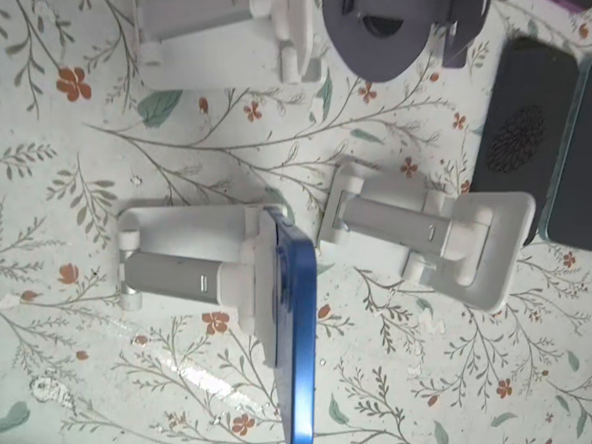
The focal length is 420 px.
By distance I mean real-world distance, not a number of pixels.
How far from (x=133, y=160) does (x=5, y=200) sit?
0.07 m

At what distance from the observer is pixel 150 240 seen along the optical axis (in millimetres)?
249

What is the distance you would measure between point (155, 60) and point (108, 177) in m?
0.07

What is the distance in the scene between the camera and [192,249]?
0.26 meters

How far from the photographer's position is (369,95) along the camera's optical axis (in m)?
0.31

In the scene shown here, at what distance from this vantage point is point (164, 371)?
0.27 m

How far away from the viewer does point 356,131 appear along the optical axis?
0.31m

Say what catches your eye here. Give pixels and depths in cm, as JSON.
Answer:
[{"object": "phone", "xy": [297, 320], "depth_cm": 13.2}, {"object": "stand", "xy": [184, 261], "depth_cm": 21.7}]

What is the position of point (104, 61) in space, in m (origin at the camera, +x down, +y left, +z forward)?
(-0.088, 0.113, 0.239)

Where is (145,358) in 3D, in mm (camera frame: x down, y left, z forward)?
(84, 100, 265)

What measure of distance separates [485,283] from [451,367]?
0.496ft

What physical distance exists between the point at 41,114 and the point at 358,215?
198mm

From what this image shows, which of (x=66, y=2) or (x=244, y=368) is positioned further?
(x=244, y=368)

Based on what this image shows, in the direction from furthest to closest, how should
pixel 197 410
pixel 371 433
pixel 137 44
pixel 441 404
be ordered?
pixel 441 404 → pixel 371 433 → pixel 197 410 → pixel 137 44

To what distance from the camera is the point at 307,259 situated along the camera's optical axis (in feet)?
0.43

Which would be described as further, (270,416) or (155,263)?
(270,416)

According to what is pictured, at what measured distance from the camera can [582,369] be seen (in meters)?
0.44

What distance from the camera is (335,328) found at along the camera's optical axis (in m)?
0.32
